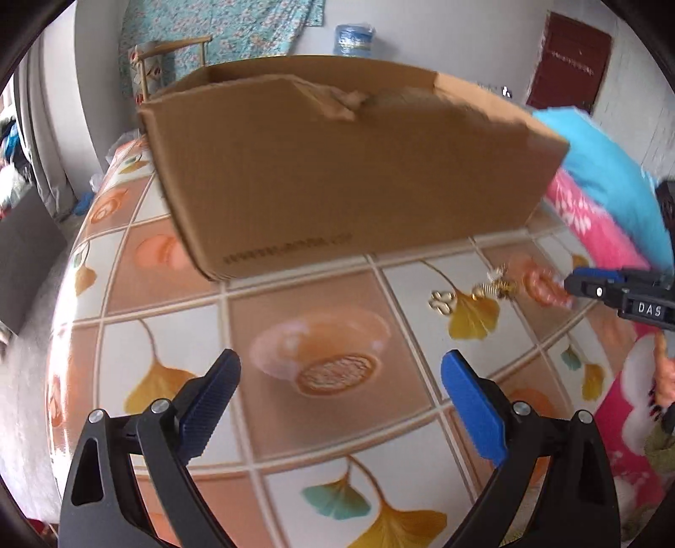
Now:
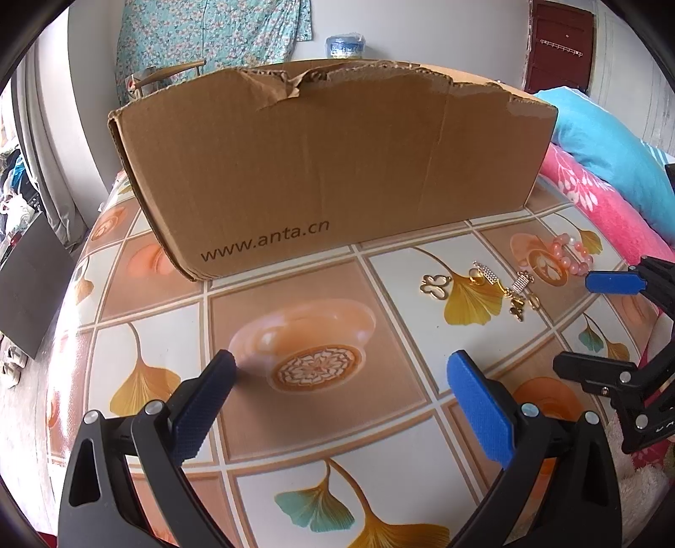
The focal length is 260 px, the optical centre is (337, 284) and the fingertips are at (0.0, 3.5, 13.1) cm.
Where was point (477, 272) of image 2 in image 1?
[479, 291]
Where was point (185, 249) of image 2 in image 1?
[208, 252]
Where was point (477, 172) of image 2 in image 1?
[489, 197]
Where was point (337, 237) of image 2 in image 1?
[355, 247]
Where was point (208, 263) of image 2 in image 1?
[230, 265]
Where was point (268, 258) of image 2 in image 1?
[288, 263]
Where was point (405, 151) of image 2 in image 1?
[431, 176]
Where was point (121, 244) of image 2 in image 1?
[125, 231]
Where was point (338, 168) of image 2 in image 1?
[370, 187]
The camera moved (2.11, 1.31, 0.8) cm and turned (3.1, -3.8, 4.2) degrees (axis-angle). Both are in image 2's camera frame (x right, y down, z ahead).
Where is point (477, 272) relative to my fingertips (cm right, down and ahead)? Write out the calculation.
Same point in image 1: (479, 291)
Lens distortion: too large to triangulate
Depth by eye ≈ 14.9 cm
Right of the camera ≈ 9.0 cm
Down from the camera ≈ -0.7 cm
From the fingertips = (right, down, depth) - fingertips = (9.0, -0.7, 14.9) - (0.0, 3.5, 13.1) = (9.0, -4.2, 1.8) cm
Would the fingertips close on that exact spot? no
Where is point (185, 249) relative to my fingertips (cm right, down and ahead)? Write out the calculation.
Same point in image 1: (208, 252)
Lens distortion: too large to triangulate
Depth by eye ≈ 12.2 cm
Right of the camera ≈ -8.2 cm
Down from the camera ≈ -1.9 cm
From the fingertips = (right, down, depth) - fingertips = (-8.2, -1.9, 12.2) - (0.0, 3.5, 13.1) = (-8.2, -5.4, -0.9) cm
Would the fingertips close on that exact spot? no
